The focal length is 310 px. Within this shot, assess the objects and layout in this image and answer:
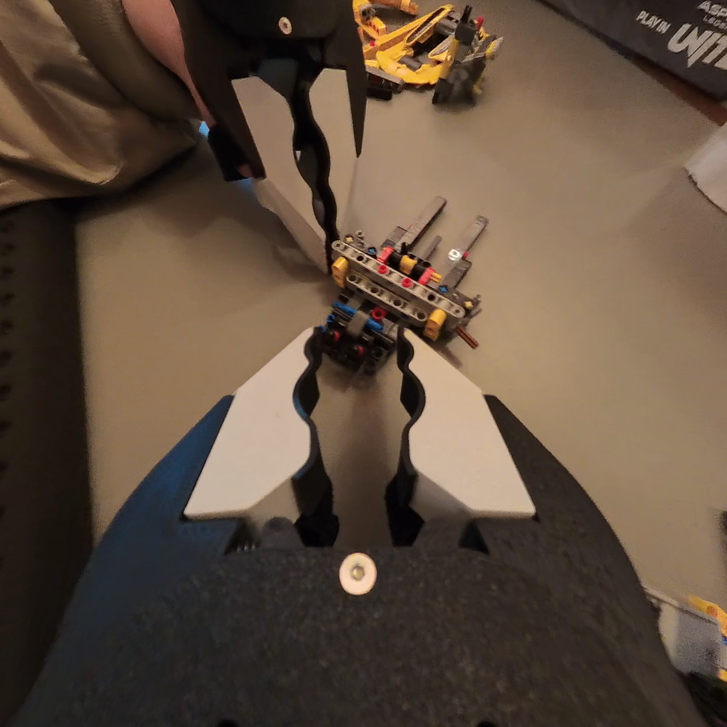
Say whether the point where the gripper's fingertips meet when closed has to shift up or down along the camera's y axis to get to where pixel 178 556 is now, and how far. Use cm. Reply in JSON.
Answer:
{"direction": "down", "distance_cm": 5.0}

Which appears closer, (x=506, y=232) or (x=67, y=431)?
(x=67, y=431)

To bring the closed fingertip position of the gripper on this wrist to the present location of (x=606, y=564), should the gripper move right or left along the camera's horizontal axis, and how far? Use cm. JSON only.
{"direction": "right", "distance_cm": 4.4}

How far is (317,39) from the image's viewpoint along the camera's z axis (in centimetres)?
15.2

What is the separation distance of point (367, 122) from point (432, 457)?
1.000 ft

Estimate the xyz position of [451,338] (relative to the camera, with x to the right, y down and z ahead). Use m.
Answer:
(0.054, -0.015, 0.188)

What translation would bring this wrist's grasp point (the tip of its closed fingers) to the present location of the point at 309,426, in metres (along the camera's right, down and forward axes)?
(-0.014, 0.032, -0.070)

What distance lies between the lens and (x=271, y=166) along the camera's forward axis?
0.524 feet

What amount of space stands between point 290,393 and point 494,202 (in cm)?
22.2

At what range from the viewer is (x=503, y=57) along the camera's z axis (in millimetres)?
294

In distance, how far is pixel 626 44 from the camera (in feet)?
0.92

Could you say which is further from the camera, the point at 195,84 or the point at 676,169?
the point at 676,169

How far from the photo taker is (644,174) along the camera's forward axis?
0.23m

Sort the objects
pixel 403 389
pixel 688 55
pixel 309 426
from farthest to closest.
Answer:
pixel 688 55 > pixel 403 389 > pixel 309 426

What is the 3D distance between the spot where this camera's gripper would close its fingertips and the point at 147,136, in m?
0.23

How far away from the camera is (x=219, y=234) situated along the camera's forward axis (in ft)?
0.75

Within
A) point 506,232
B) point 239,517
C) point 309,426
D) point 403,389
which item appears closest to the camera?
point 239,517

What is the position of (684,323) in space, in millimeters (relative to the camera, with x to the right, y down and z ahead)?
(193, -24, 184)

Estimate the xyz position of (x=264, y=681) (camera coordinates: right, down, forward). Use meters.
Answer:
(-0.013, 0.041, 0.039)

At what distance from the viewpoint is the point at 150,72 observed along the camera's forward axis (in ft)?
0.62

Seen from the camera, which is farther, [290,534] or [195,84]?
[195,84]

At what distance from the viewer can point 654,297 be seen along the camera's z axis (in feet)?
0.63

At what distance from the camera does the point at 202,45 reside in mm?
133

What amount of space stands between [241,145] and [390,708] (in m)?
0.20

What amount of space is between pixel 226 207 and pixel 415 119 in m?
0.18

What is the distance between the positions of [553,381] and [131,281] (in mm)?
284

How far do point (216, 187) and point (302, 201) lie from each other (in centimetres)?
12.3
